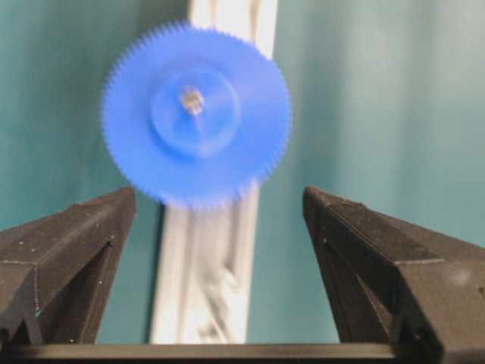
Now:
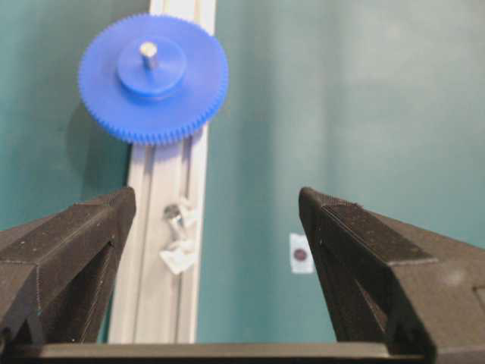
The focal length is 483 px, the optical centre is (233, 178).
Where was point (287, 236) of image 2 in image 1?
hidden
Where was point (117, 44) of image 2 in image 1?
[148, 72]
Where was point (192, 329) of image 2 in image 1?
out of view
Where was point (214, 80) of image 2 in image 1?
[274, 129]
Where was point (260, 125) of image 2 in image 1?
[324, 161]
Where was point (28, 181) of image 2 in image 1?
hidden
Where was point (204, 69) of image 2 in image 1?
[261, 112]
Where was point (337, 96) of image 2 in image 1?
[424, 125]
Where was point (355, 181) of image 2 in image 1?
hidden
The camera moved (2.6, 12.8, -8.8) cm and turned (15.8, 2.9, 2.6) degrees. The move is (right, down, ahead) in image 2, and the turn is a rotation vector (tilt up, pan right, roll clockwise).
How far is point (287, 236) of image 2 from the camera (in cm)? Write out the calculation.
Same point in image 1: hidden, so can't triangulate
Estimated depth ≈ 38.5 cm
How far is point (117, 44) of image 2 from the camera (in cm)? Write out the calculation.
Same point in image 1: (148, 72)
Lens distortion: small
Without the rotation = (148, 72) rotated by (-15.8, -2.9, -2.6) degrees = (123, 211)
Parallax in y = 211 - 44 = 167 px
Pixels from centre = 211 - 178 = 33 px
Depth = (focal length · move down - pixels from centre · move ahead) / parallax = (483 · 12.8 - 33 · (-8.8)) / 167 = (6182.4 - (-290.4)) / 167 = 6472.8 / 167 = 38.8 cm
